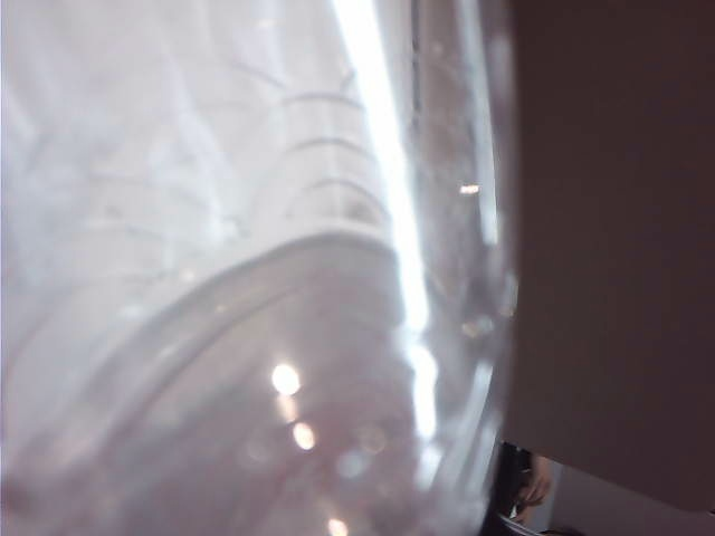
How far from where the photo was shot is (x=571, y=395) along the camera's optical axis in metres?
0.620

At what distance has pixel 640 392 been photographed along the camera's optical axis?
0.569 metres

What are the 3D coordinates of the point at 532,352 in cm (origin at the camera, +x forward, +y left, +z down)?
(62.1, -20.5, 10.5)

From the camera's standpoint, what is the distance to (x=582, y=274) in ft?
1.789

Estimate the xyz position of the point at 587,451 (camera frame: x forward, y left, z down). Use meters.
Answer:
(0.643, -0.281, 0.234)

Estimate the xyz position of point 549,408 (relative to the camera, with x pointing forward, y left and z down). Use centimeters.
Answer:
(64.4, -23.4, 17.9)

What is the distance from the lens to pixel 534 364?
626 millimetres

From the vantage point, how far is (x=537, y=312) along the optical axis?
593 mm

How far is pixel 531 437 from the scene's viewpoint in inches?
26.76

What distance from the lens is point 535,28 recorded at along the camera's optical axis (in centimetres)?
47.7

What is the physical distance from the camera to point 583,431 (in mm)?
634

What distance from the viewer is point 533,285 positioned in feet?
1.908
